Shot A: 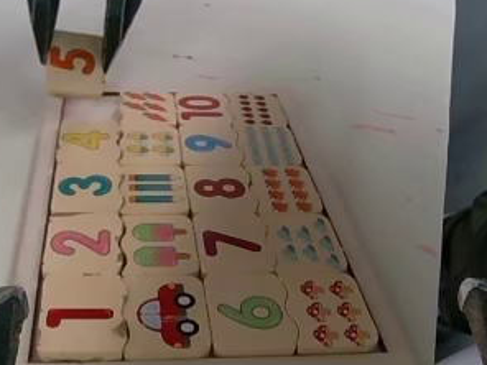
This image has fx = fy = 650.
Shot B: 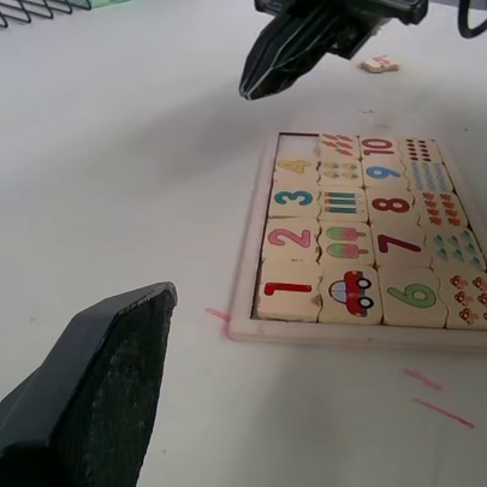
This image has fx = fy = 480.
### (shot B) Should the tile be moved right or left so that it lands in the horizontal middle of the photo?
Left.

